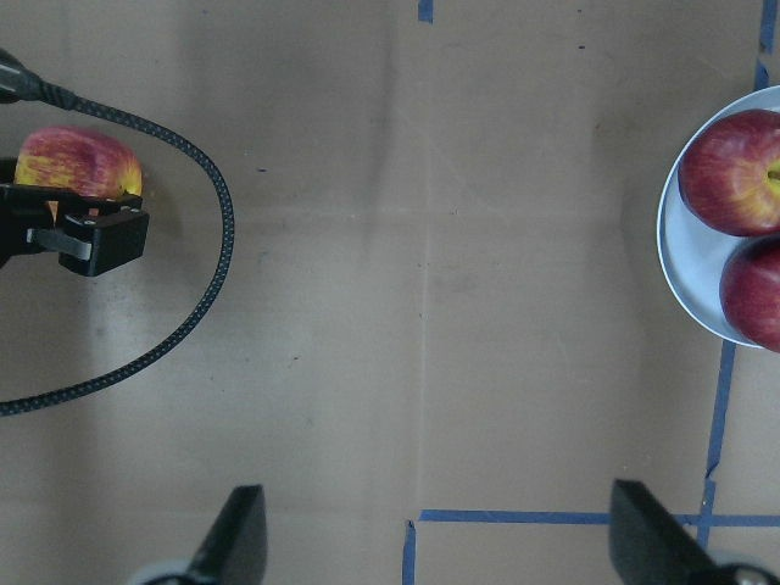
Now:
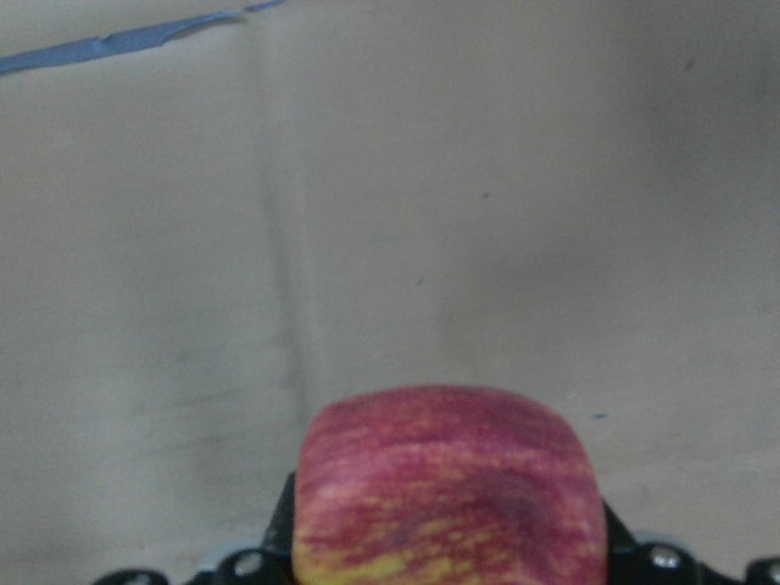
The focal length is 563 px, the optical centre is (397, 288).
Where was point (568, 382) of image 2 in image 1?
[242, 144]
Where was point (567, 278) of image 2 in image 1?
[250, 76]
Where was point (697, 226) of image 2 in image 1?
[337, 58]
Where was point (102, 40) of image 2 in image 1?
out of view
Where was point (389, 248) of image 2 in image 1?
[139, 34]
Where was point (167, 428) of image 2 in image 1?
out of view
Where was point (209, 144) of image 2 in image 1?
out of view
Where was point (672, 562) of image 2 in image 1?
on the gripper
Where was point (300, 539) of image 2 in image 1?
moved
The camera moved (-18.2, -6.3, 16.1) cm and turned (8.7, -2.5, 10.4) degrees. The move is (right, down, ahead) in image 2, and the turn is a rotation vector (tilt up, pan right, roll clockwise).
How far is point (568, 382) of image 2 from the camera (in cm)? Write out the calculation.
In image 1: (242, 144)
Lens distortion: small
With the camera's turn undone = (242, 144) rotated by (-8.7, 2.5, -10.4) degrees = (256, 260)
Disparity in x = 256 - 568 = -312 px
Pixels from centre = 256 - 397 = -141 px
Depth = (focal length * move right - pixels from centre * move ahead) / disparity = (563 * (-18.2) - (-141) * 16.1) / (-312) = (-10246.6 - (-2270.1)) / (-312) = -7976.5 / (-312) = 25.6 cm
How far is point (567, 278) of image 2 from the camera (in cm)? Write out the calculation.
In image 1: (250, 76)
Lens distortion: small
With the camera's turn undone = (250, 76) rotated by (-8.7, 2.5, -10.4) degrees = (255, 196)
Disparity in x = 255 - 567 = -312 px
Pixels from centre = 255 - 397 = -142 px
Depth = (focal length * move right - pixels from centre * move ahead) / disparity = (563 * (-18.2) - (-142) * 16.1) / (-312) = (-10246.6 - (-2286.2)) / (-312) = -7960.4 / (-312) = 25.5 cm
